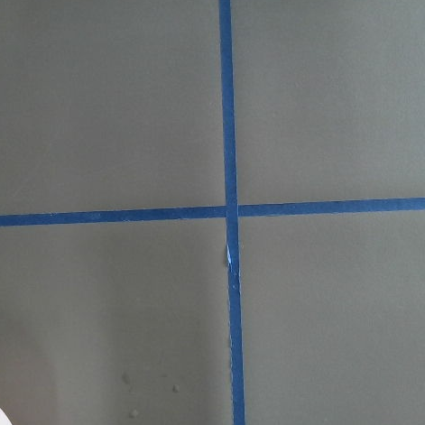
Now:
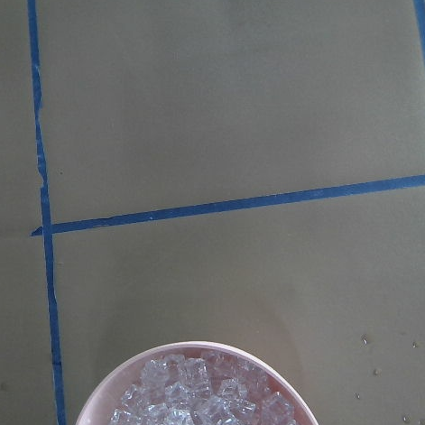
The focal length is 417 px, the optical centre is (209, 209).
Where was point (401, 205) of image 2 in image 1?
[178, 237]
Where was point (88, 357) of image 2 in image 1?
out of view
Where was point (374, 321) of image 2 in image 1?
[137, 360]
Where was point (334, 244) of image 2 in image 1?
[105, 273]
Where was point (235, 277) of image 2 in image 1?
[1, 299]
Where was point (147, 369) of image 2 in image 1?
out of view
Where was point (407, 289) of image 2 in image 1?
[174, 328]
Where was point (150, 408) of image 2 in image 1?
out of view
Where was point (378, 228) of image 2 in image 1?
[152, 260]
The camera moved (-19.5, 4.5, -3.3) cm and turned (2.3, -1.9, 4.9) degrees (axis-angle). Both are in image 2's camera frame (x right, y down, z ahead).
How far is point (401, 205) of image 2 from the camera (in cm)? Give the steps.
Match in image 1: (178, 237)
Lens distortion: small
With the camera's turn undone = (178, 237) rotated by (-2.3, 1.9, -4.9) degrees = (195, 256)
Parallax in x = 195 - 401 = -206 px
Pixels from centre = 195 - 209 = -14 px
Depth = (focal length * move right - pixels from centre * move ahead) / parallax = (417 * (-19.5) - (-14) * (-3.3)) / (-206) = (-8131.5 - 46.2) / (-206) = -8177.7 / (-206) = 39.7 cm
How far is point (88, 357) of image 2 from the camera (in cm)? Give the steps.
Match in image 1: out of view, so can't triangulate
Depth: about 42.9 cm
